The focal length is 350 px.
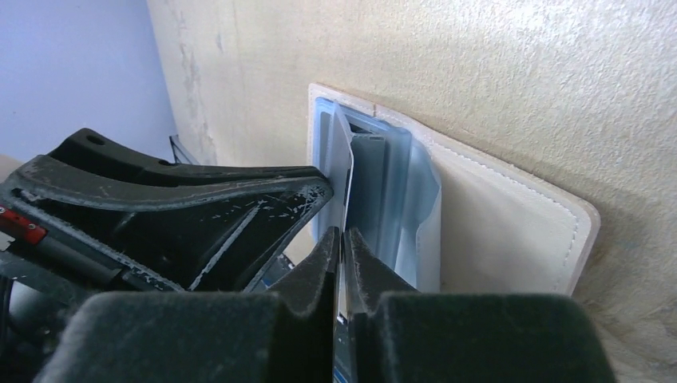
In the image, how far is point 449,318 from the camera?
33 mm

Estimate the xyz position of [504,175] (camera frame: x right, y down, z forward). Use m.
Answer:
(0.051, -0.007, 0.111)

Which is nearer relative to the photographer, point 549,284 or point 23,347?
point 549,284

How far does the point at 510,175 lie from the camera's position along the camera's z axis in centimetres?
10.9

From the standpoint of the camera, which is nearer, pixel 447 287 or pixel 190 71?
pixel 447 287

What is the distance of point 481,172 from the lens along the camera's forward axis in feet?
0.389

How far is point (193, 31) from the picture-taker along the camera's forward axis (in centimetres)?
36.6

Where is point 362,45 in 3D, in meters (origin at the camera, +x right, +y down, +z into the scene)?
(0.008, -0.068, 0.155)

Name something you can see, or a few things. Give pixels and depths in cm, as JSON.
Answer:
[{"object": "card holder", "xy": [496, 215], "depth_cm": 12.0}]

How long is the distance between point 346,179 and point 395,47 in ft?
0.192

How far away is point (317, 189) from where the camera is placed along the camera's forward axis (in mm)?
165

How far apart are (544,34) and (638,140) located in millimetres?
36

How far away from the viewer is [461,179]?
0.128m

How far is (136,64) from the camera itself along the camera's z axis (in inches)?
23.55

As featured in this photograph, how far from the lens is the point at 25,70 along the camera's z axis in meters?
0.519

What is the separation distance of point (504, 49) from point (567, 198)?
0.048m

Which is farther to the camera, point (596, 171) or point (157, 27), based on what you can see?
point (157, 27)

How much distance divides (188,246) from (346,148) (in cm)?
8.4
